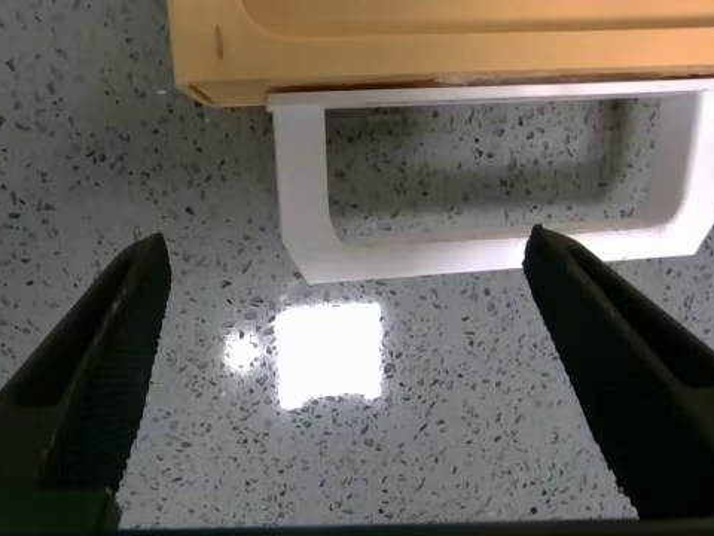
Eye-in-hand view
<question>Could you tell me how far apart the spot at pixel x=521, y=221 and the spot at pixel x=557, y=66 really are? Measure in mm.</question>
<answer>approx. 99 mm</answer>
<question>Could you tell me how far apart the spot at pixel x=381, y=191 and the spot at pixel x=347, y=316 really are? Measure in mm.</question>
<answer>approx. 52 mm</answer>
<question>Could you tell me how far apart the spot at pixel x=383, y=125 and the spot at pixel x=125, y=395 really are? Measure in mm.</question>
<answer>approx. 133 mm</answer>
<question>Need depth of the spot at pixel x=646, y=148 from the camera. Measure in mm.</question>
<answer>approx. 207 mm</answer>
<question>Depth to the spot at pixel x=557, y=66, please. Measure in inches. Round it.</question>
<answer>approx. 4 in</answer>
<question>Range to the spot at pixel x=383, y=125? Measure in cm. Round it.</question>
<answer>approx. 18 cm</answer>
